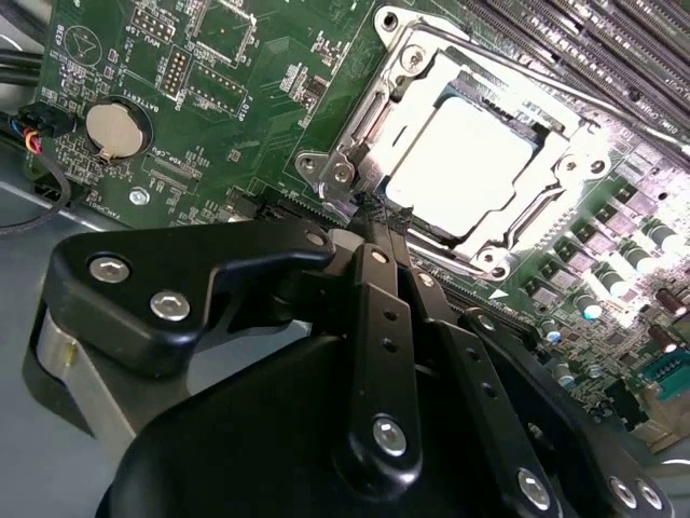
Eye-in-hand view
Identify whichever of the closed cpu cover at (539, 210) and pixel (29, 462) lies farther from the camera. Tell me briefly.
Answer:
Pixel (29, 462).
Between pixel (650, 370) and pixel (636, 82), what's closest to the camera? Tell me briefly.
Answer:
pixel (636, 82)
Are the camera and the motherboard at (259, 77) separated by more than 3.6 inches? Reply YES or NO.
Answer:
YES
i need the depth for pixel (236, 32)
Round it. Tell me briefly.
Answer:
Somewhere near 5 inches.
